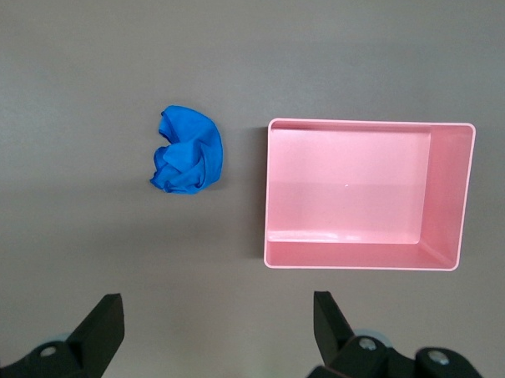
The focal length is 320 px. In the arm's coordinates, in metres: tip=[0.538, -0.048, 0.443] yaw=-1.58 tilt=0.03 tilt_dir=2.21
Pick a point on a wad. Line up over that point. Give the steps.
Wad: pixel (188, 161)
Where the gripper would land: (237, 180)
Gap right in the picture ≈ -0.084 m
Gap up in the picture ≈ 0.041 m
Picture right, in the arm's axes = (cos(yaw), sin(yaw)) = (cos(-1.58), sin(-1.58)) = (-0.009, -1.000)
Picture up, in the arm's axes = (-sin(yaw), cos(yaw)) = (1.000, -0.009)
Move = gap right × picture right + gap up × picture up = -0.084 × (-0.009, -1.000) + 0.041 × (1.000, -0.009) = (0.042, 0.084) m
Goal = tip + move = (0.538, -0.048) + (0.042, 0.084) = (0.580, 0.036) m
Distance to move = √(0.042² + 0.084²) = 0.094 m
Already lined up (within 0.02 m)? 0.094 ≥ 0.02, so no
